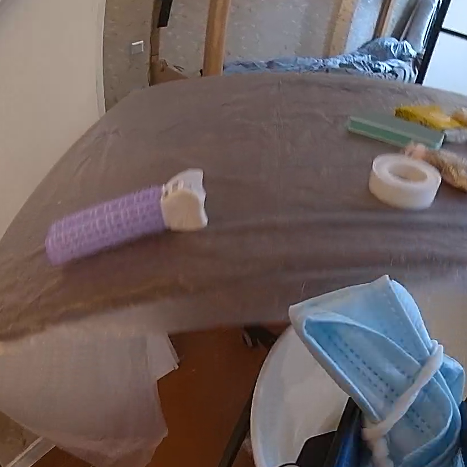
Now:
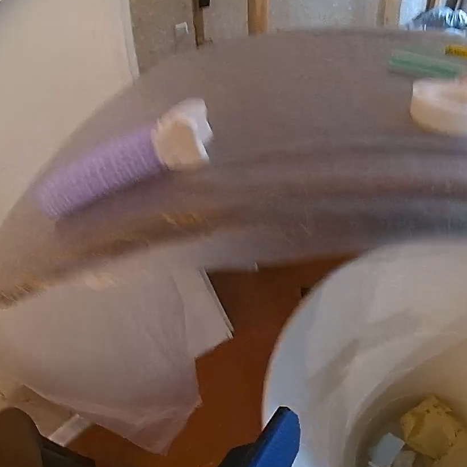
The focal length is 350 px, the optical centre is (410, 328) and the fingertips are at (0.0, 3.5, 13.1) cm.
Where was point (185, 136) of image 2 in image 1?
[190, 205]
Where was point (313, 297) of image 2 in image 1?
[283, 337]
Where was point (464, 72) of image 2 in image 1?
[412, 143]
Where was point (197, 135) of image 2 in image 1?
[201, 205]
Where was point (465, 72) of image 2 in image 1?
[413, 144]
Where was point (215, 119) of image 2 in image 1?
[203, 180]
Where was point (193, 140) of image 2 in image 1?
[197, 210]
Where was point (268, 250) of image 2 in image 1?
[268, 311]
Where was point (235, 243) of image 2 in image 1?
[240, 305]
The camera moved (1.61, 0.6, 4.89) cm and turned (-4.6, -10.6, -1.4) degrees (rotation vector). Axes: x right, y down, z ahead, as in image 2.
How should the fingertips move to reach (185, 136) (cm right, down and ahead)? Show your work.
Match in image 1: (190, 205)
Lens distortion: too large to triangulate
Depth: about 11.9 cm
Right of the camera: about -10.5 cm
Down from the camera: about -8.9 cm
From the fingertips = (right, down, depth) - fingertips = (-10.5, -8.9, 11.9) - (0.0, 3.5, 13.1) = (-10.5, -12.4, -1.2) cm
Between the fingers? no
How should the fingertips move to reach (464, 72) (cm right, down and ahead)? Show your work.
Match in image 1: (412, 143)
Lens distortion: too large to triangulate
Depth: about 20.7 cm
Right of the camera: about 4.1 cm
Down from the camera: about -19.2 cm
From the fingertips = (right, down, depth) - fingertips = (4.1, -19.2, 20.7) - (0.0, 3.5, 13.1) = (4.1, -22.7, 7.6) cm
Between the fingers? no
